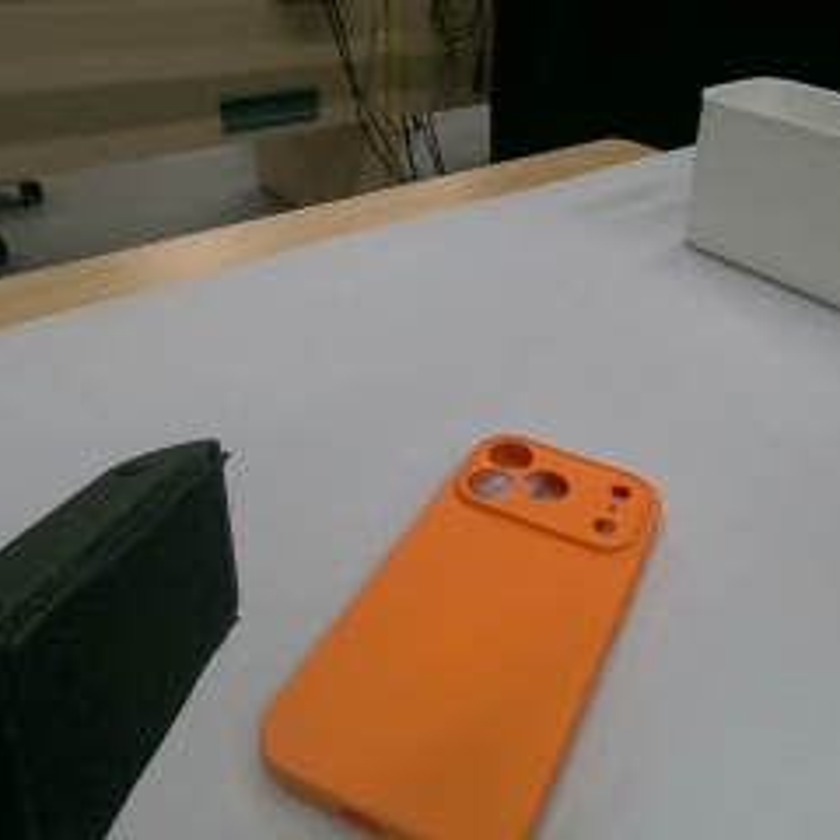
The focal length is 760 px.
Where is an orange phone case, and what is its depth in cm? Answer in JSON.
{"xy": [418, 722], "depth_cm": 20.1}
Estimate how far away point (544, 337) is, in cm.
38.9
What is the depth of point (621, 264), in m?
0.467
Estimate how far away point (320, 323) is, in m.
0.381
